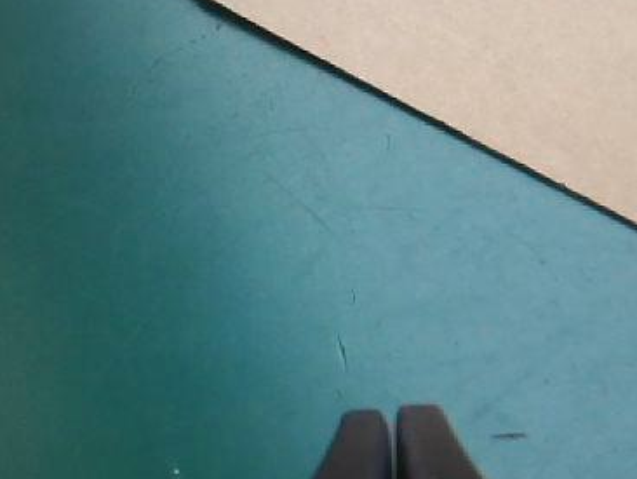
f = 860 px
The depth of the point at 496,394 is 215 mm.
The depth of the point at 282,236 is 243 mm.
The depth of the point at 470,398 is 215 mm.
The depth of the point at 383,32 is 270 mm.
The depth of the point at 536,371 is 216 mm.
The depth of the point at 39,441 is 226 mm.
